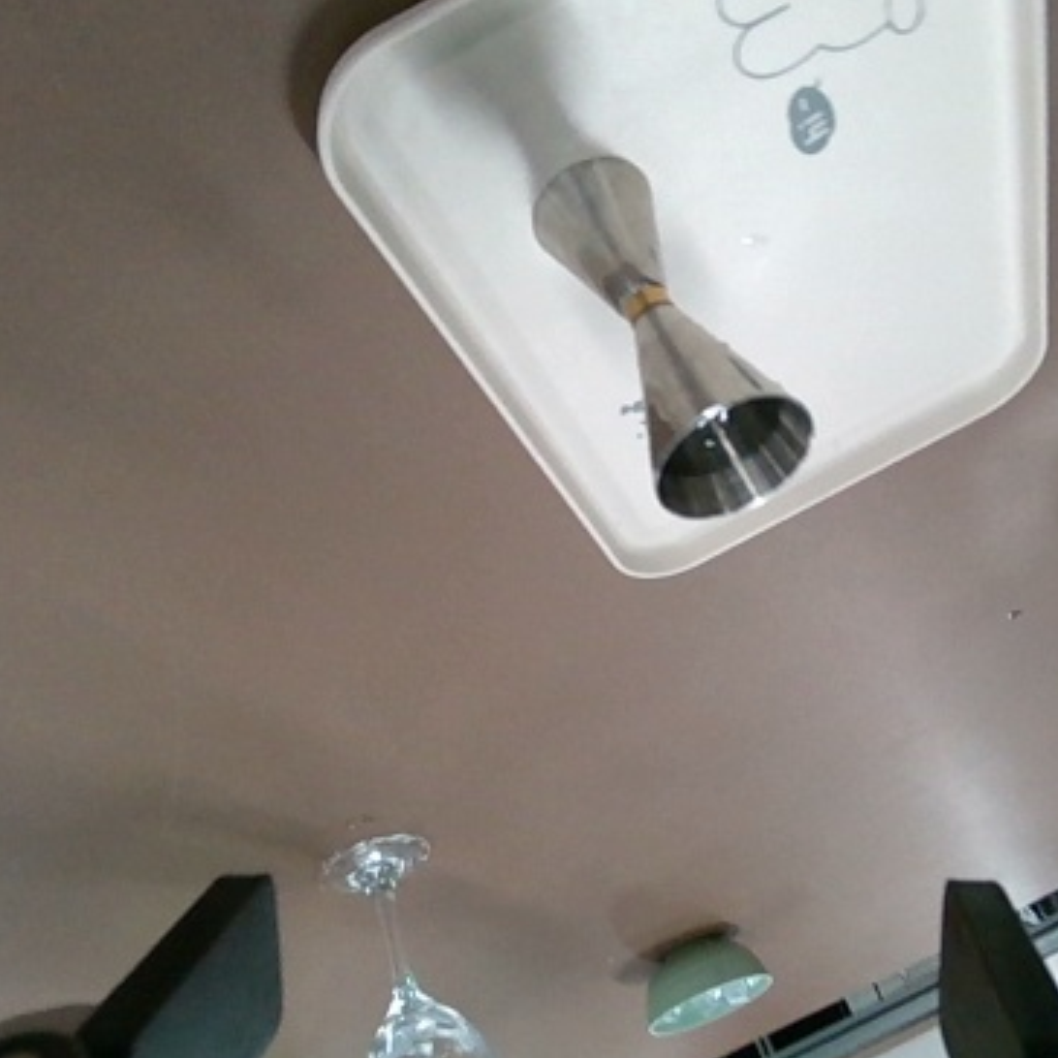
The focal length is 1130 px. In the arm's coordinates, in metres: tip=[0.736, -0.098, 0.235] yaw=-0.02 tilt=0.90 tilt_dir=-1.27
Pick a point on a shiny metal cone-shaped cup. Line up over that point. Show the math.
Shiny metal cone-shaped cup: at (725, 434)
Going straight down, the gripper lands at: (295, 88)
Gap right in the picture ≈ 0.077 m
Gap up in the picture ≈ -0.058 m
Picture right, in the arm's axes = (cos(yaw), sin(yaw)) = (cos(-0.02), sin(-0.02)) = (1.000, -0.020)
Picture up, in the arm's axes = (-sin(yaw), cos(yaw)) = (0.020, 1.000)
Move = gap right × picture right + gap up × picture up = 0.077 × (1.000, -0.020) + (-0.058) × (0.020, 1.000) = (0.076, -0.060) m
Target = tip + move = (0.736, -0.098) + (0.076, -0.060) = (0.812, -0.158) m
Length of the move = √(0.076² + (-0.060)²) = 0.097 m
Lined up before the move (within 0.02 m)? 0.097 ≥ 0.02, so no
